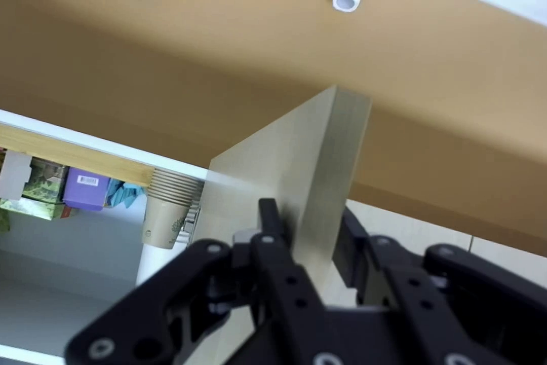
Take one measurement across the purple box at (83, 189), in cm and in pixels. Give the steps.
True size ≈ 7.0 cm
Edges: (65, 185), (105, 194)
Size in pixels = √((105 - 65)² + (194 - 185)²) = 41 px
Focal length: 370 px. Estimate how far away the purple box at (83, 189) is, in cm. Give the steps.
Depth = focal length × true size / size in pixels = 370 × 7.0 / 41 = 63.2 cm
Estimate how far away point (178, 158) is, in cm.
83.9
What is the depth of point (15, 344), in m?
0.511
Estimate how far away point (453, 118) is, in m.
0.958
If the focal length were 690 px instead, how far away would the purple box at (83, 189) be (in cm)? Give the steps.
Depth = focal length × true size / size in pixels = 690 × 7.0 / 41 = 117.8 cm
